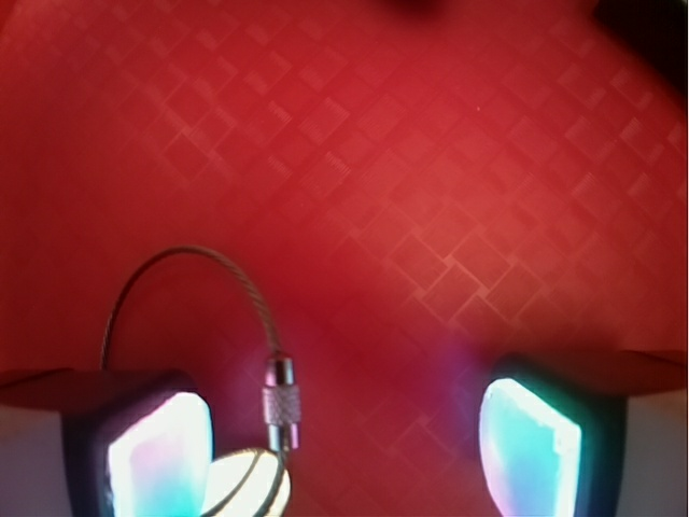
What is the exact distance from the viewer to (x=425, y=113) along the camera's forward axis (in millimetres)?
70

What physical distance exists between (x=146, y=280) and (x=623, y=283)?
9.6 cm

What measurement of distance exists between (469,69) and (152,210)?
72 mm

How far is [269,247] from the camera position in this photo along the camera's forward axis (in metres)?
0.07

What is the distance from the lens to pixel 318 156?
0.07 metres

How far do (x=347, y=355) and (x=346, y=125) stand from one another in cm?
4.6

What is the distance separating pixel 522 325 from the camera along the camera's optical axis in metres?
0.07

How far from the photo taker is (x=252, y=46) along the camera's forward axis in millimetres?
74

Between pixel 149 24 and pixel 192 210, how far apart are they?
46mm

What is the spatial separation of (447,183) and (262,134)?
0.04 m

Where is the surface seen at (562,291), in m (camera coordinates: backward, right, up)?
(-0.066, 0.045, -0.005)

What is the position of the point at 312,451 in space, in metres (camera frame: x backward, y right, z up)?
(-0.068, -0.003, -0.036)

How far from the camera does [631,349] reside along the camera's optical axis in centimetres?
6.4

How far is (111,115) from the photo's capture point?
0.07 meters

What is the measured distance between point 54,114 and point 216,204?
1.84 inches

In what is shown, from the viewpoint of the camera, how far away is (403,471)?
66 mm

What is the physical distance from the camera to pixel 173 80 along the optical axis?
0.07m

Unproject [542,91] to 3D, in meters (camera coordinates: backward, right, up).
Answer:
(-0.069, 0.044, 0.035)
